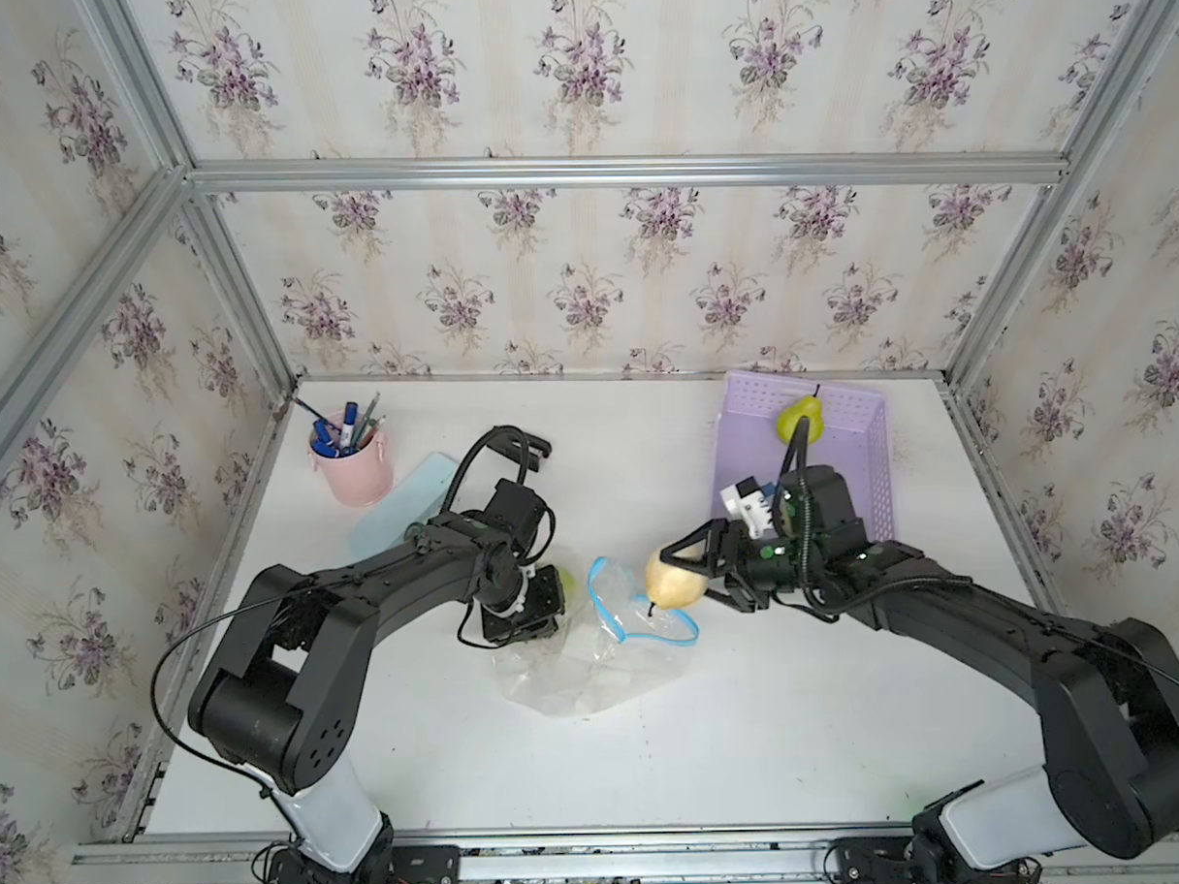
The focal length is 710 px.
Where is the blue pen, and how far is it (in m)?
(351, 409), 1.017 m
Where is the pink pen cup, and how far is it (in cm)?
(361, 476), 102.8 cm
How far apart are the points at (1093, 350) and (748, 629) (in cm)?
63.6
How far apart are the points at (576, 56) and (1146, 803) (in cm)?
91.3
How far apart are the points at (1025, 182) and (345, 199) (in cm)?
97.1
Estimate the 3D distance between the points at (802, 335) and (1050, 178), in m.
0.408
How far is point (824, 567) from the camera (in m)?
0.703
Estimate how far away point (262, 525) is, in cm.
105.4
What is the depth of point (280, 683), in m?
0.482
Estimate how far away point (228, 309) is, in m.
1.102
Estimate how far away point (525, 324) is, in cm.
118.9
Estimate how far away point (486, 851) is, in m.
0.775
